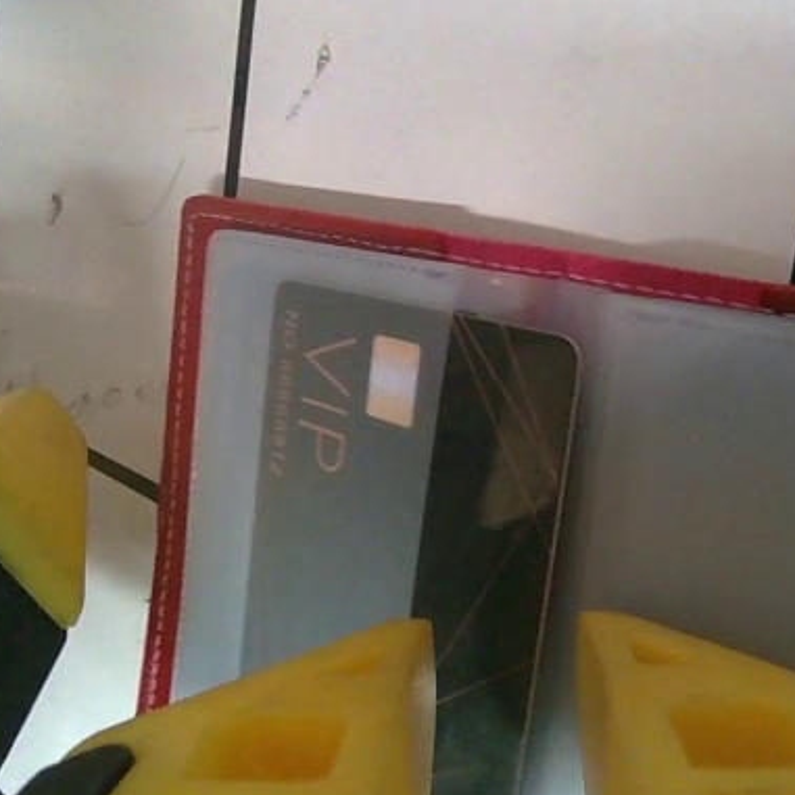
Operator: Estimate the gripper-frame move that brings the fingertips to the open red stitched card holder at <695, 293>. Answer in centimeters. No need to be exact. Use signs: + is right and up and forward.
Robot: 2, 4, 2
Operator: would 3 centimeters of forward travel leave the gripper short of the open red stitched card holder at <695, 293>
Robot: no
